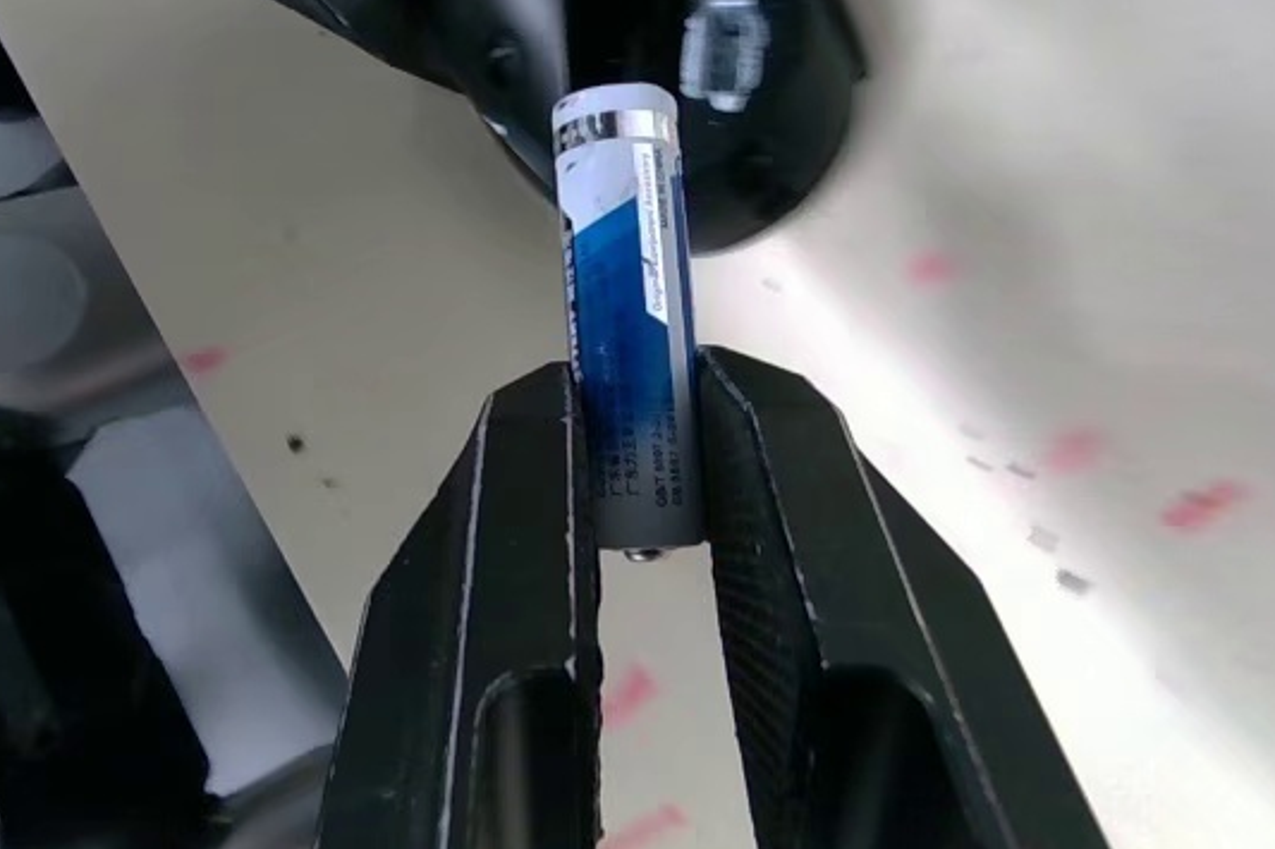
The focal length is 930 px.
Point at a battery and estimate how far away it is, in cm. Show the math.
Position in the image: (632, 336)
Endpoints: (612, 84), (647, 556)
Size in the image = √((647 − 612)² + (556 − 84)²) = 473 px
Physical size ≈ 4.7 cm
Distance from the camera = focal length × physical size ÷ size in the image = 930 × 4.7 ÷ 473 = 9.2 cm
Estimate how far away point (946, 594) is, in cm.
6.4
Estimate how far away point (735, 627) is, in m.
0.077
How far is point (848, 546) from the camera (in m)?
0.065
